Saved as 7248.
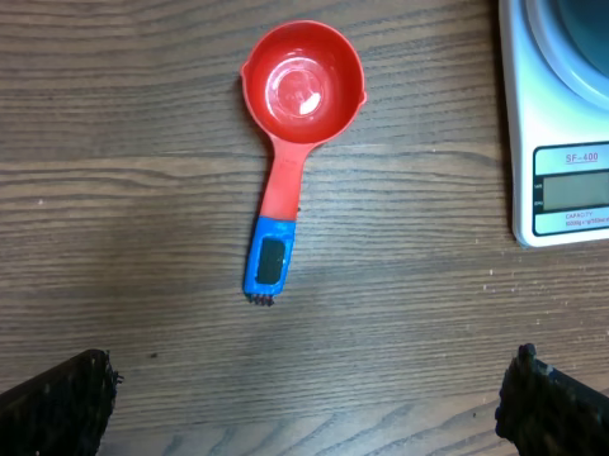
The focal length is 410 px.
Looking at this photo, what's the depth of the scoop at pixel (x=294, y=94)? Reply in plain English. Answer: That's 24.4 centimetres.
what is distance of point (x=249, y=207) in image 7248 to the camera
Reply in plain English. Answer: It's about 24.6 centimetres away.
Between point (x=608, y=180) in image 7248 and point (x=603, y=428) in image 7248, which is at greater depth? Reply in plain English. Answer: Point (x=608, y=180) in image 7248 is more distant.
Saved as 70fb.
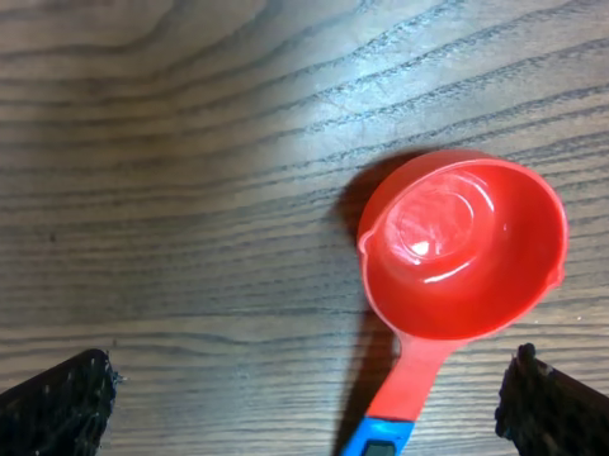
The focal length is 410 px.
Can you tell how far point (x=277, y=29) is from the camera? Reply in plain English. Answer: It's roughly 13.5 centimetres from the lens.
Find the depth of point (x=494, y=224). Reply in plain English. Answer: The camera is 14.6 centimetres from point (x=494, y=224).
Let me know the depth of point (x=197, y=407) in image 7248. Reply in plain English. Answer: Roughly 24.3 centimetres from the viewpoint.
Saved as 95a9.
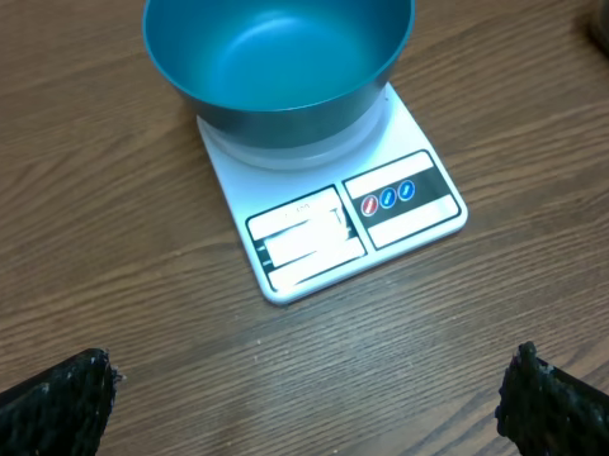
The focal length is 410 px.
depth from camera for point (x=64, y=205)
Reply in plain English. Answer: 32.4 centimetres or so.
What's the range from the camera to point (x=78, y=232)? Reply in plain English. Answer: The camera is 31.3 centimetres from point (x=78, y=232).
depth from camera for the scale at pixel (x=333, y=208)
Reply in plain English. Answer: About 28.5 centimetres.
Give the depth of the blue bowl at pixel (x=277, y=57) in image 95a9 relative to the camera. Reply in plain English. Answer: It's 31.5 centimetres away.
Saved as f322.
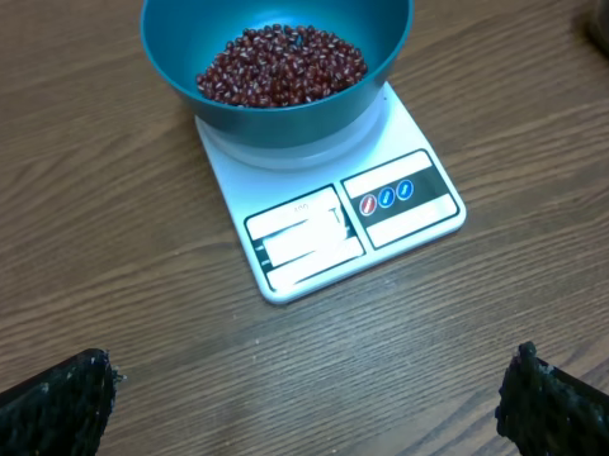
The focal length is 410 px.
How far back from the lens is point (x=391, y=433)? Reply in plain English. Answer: Its depth is about 24.3 centimetres.
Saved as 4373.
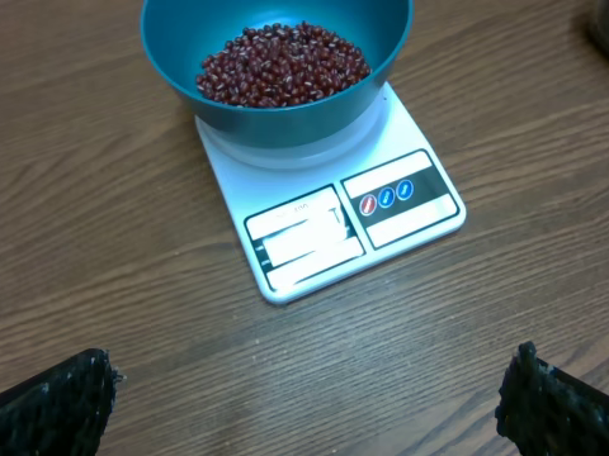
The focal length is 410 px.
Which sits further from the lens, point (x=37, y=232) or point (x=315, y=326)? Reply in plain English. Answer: Point (x=37, y=232) is more distant.
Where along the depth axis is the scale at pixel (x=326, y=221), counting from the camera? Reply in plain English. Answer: Approximately 28.3 centimetres.
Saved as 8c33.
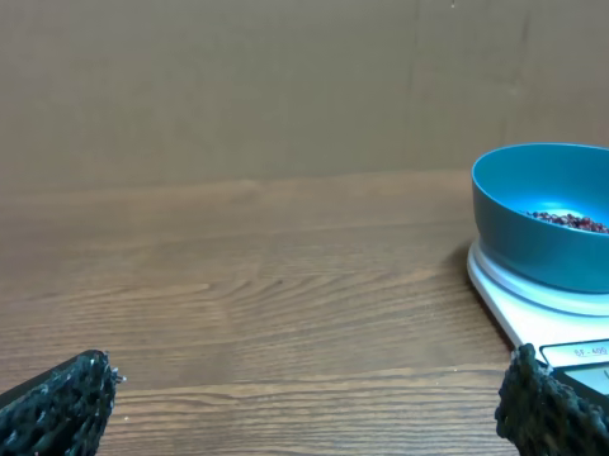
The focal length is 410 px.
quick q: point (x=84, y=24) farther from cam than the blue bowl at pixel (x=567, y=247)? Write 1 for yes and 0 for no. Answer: 1
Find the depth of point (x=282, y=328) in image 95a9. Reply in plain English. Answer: Around 27.3 centimetres.
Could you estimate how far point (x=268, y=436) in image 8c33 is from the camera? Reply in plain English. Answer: Roughly 26.3 centimetres.
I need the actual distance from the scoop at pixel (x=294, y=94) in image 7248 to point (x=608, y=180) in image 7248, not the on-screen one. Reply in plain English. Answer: 20.5 centimetres or so.
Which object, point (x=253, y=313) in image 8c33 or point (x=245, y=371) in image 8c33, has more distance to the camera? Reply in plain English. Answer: Point (x=253, y=313) in image 8c33 is further away.
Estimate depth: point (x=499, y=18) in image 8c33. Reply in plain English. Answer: About 51.7 centimetres.
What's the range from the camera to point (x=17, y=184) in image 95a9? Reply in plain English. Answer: Maybe 33.5 centimetres.
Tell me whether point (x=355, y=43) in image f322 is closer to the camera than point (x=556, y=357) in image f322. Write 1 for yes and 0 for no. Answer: 0
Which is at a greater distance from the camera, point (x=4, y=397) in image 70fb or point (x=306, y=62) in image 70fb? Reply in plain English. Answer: Farther: point (x=306, y=62) in image 70fb
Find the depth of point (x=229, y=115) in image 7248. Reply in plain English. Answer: Estimated at 24.4 centimetres.
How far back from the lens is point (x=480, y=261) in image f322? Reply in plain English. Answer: The camera is 28.4 centimetres from point (x=480, y=261) in image f322.
